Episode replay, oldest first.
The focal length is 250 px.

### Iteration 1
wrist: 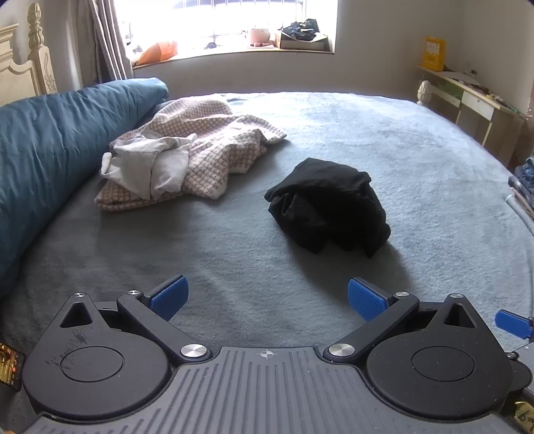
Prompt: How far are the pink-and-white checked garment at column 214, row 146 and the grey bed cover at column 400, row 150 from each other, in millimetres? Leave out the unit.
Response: 498

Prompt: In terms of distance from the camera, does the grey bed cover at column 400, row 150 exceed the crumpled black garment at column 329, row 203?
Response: Yes

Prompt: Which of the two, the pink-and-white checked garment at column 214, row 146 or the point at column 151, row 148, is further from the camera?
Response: pink-and-white checked garment at column 214, row 146


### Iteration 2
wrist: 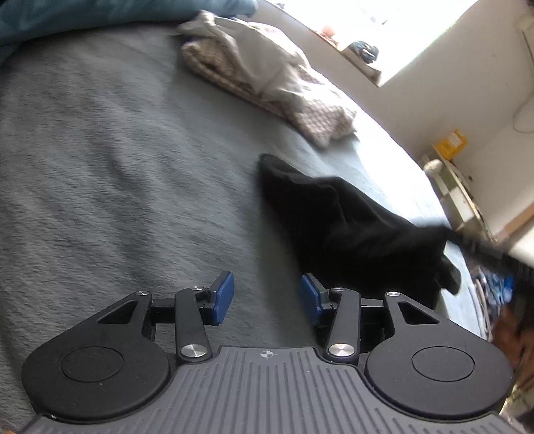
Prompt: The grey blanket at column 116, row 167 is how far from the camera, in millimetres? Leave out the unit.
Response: 164


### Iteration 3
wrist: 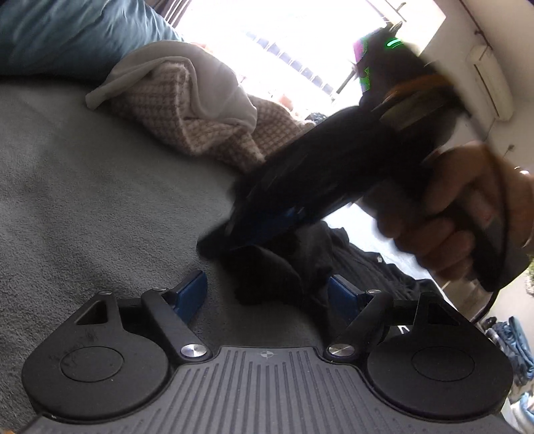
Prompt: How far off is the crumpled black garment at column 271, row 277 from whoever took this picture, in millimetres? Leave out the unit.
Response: 179

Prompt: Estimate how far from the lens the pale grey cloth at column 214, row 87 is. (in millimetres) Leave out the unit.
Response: 296

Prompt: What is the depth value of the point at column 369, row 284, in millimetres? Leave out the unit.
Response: 314

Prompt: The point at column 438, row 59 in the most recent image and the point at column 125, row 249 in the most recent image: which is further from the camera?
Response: point at column 438, row 59 in the most recent image

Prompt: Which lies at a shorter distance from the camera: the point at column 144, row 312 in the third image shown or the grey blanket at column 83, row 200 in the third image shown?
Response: point at column 144, row 312 in the third image shown


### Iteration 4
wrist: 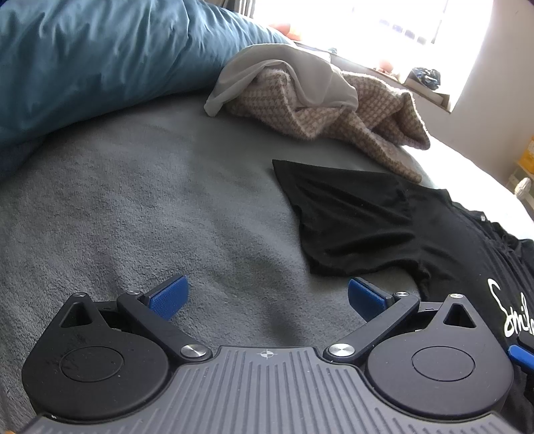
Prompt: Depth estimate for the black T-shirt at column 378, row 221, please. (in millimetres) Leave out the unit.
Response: 253

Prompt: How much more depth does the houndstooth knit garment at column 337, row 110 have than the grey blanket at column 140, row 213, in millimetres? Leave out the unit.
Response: 175

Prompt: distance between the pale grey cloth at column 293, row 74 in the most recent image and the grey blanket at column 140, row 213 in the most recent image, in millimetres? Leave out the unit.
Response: 278


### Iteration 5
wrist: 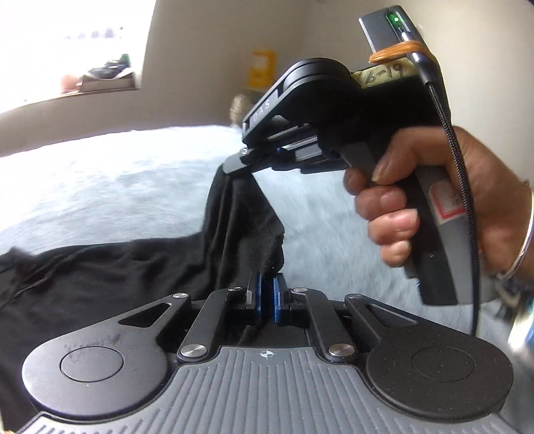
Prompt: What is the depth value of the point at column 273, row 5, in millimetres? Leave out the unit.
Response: 1265

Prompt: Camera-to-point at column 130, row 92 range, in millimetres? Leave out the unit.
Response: 1120

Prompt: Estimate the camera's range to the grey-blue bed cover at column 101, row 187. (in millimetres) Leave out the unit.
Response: 342

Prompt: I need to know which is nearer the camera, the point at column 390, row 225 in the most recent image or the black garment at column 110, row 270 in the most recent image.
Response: point at column 390, row 225 in the most recent image


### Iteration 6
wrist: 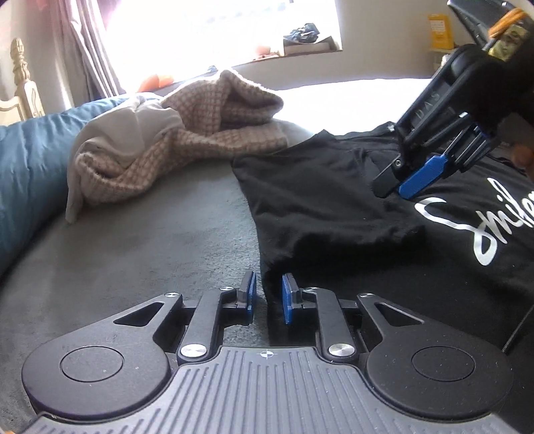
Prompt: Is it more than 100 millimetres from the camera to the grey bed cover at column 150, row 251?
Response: Yes

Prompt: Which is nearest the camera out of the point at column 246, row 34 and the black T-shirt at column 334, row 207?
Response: black T-shirt at column 334, row 207

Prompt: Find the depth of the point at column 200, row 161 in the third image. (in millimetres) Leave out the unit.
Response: 312

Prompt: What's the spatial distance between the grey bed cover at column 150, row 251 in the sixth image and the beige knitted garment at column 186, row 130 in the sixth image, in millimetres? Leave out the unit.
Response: 236

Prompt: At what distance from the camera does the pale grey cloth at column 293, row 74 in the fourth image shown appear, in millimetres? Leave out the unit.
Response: 314

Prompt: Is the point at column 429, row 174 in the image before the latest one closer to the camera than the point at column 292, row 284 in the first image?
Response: Yes

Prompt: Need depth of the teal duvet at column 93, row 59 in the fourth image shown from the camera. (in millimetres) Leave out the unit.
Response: 186

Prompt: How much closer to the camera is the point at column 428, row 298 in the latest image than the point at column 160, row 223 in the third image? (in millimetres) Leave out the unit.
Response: 44

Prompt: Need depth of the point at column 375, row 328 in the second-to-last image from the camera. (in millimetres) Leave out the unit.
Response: 69

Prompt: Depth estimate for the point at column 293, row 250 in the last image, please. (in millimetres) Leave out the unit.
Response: 159

